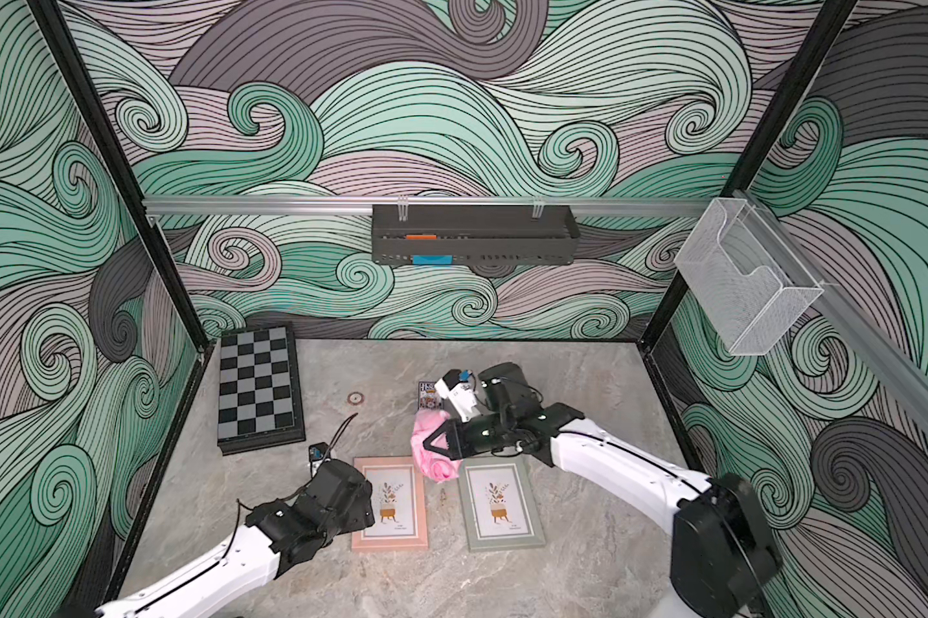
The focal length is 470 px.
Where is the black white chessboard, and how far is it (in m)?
(260, 399), 1.070 m
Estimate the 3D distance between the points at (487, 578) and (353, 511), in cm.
29.7
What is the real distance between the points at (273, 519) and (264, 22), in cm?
76.6
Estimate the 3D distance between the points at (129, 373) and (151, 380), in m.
0.095
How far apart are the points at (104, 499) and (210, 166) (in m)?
0.670
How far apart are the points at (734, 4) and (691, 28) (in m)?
0.064
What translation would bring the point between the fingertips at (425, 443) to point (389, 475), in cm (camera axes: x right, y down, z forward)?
-6.9, 8.6, 13.8
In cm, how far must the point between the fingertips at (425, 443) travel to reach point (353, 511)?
18.1
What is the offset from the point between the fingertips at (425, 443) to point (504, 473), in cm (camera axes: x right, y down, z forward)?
16.7, 7.8, 12.5
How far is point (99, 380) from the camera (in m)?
0.864
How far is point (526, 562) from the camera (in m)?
0.873
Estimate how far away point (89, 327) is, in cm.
84.0
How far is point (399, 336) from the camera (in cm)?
126.3
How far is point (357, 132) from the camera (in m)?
0.877
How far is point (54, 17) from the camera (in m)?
0.728
